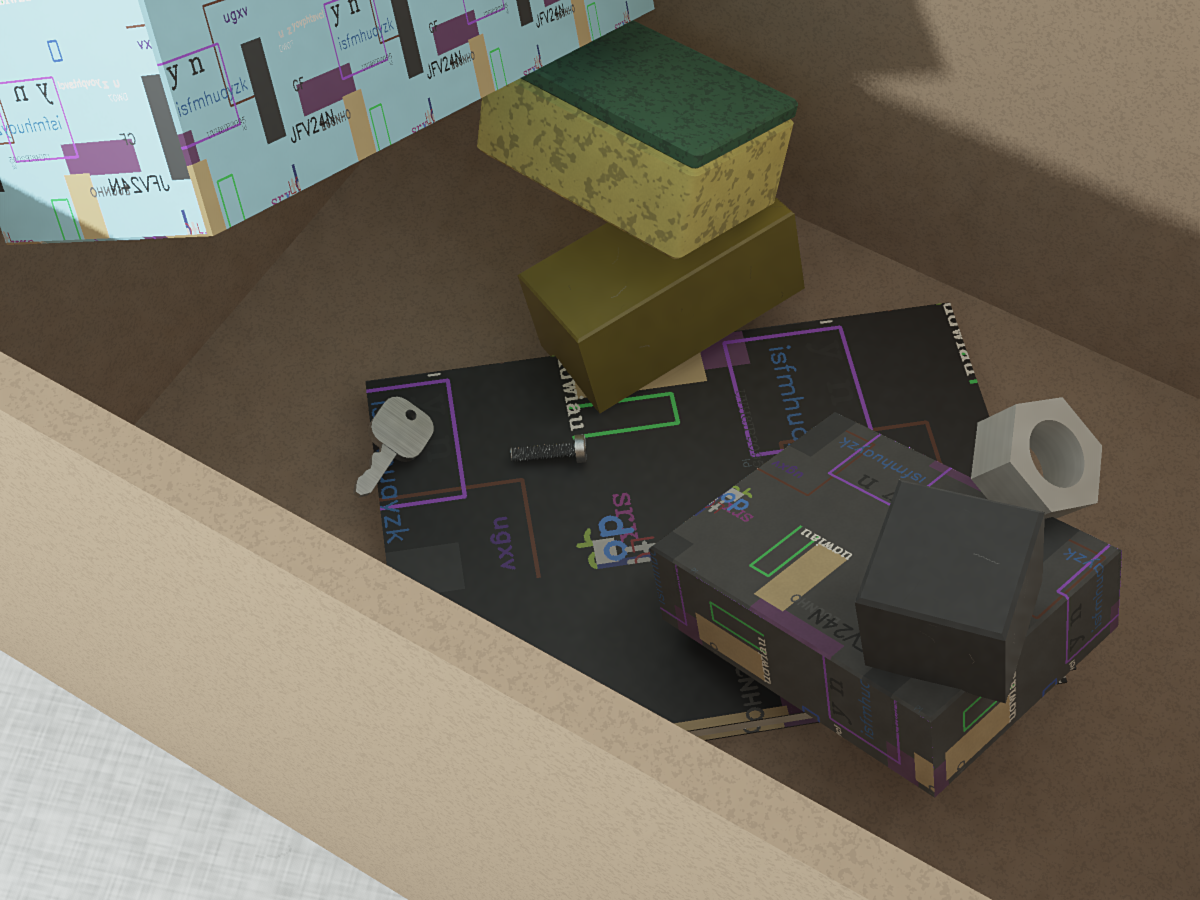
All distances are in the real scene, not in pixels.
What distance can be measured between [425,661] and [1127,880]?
287 mm

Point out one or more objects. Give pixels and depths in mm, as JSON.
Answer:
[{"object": "key", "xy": [394, 439], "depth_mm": 530}]

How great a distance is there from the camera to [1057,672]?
44.8 centimetres

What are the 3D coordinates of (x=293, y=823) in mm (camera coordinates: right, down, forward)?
(-92, 112, 479)

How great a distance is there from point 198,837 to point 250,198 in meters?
0.225

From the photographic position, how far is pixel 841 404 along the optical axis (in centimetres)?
55.0

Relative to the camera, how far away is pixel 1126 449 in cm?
55.6

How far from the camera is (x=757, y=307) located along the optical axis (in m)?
0.555

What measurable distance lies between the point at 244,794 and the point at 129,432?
21.3cm

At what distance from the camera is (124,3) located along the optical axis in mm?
321

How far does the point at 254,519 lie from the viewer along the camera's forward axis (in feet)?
0.961

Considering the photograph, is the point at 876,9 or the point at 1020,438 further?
the point at 876,9

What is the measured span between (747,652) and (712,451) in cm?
9.5

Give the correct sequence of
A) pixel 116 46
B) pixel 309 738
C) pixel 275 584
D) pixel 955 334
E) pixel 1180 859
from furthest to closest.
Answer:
1. pixel 955 334
2. pixel 1180 859
3. pixel 309 738
4. pixel 116 46
5. pixel 275 584

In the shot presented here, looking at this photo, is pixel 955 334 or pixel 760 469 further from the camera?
pixel 955 334

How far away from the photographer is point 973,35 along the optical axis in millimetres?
494

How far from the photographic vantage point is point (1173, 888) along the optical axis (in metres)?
0.479

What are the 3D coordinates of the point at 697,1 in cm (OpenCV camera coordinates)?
(3.3, -15.4, 54.6)
